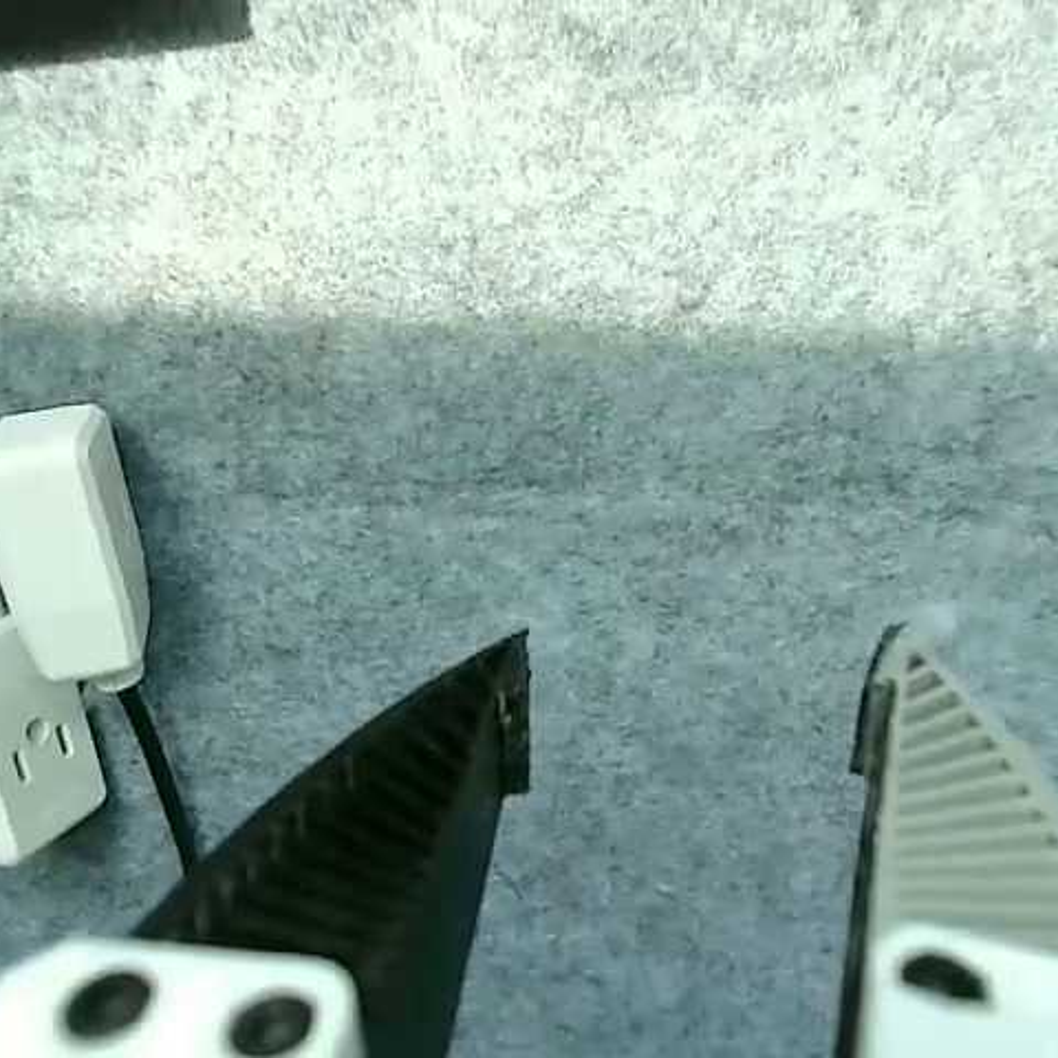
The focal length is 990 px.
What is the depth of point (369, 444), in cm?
20.0
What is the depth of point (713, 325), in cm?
18.9
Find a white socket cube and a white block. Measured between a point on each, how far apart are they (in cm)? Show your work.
White socket cube: at (1, 750), depth ≈ 19.7 cm
White block: at (62, 543), depth ≈ 17.8 cm
Difference across the image ≈ 4.7 cm
Depth difference = 19.7 − 17.8 = 1.9 cm
Distance = √(difference across the image² + depth difference²) = √(4.7² + 1.9²) = 5.1 cm
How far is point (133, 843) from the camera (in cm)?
23.0
